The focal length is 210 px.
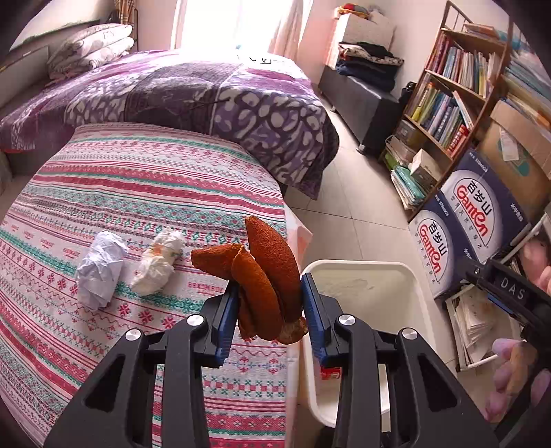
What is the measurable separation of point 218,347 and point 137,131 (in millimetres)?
515

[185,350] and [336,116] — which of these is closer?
[185,350]

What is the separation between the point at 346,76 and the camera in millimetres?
1270

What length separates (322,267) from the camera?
28.0 cm

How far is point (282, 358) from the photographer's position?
0.625ft

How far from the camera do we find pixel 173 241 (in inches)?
8.84

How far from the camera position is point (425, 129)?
0.769m

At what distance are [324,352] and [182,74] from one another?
720mm

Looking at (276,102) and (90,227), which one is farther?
(276,102)

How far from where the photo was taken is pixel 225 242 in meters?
0.269

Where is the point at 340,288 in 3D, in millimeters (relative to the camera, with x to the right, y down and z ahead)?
(118, 103, 342)

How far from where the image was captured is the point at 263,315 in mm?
94

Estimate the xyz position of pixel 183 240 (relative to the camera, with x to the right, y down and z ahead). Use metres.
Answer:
(-0.105, 0.014, 0.238)

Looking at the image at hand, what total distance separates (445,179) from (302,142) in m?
0.637

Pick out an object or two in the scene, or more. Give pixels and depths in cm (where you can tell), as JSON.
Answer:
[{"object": "purple quilt", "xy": [207, 97], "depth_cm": 42.4}, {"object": "white bin", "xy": [358, 264], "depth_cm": 29.3}, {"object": "bookshelf", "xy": [448, 86]}, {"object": "crumpled white paper ball", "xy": [100, 269], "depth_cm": 16.8}, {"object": "wadded tissue", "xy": [158, 262], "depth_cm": 20.4}, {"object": "striped tablecloth", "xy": [121, 193], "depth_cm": 27.7}]

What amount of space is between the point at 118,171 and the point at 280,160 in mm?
359

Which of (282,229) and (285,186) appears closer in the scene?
(282,229)

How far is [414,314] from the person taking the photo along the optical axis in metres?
0.279
